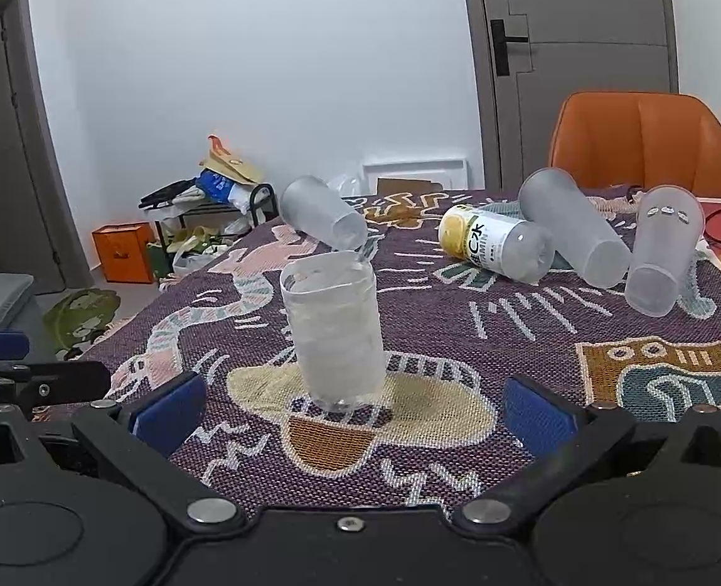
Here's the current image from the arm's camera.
(1) Based on this photo, what's the distance between pixel (317, 368) and pixel (130, 159), in metres? Round it. Answer in a sentence.
Solution: I get 2.5 m.
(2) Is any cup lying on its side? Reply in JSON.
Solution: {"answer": "yes"}
(3) Is the camera closer to pixel (529, 60) than to the lemon-label bottle at (497, 240)? (yes/no)
Solution: no
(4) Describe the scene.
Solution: A black gripper with blue pads faces a surface covered by a purple patterned cloth, with a frosted cup standing in the middle. More frosted cups and a bottle with a yellow and white label lie on their sides behind it. In the background are a white wall, grey doors, an orange chair and a cluttered low rack.
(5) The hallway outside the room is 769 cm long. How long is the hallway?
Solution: 769 cm
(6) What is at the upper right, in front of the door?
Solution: It is an orange chair.
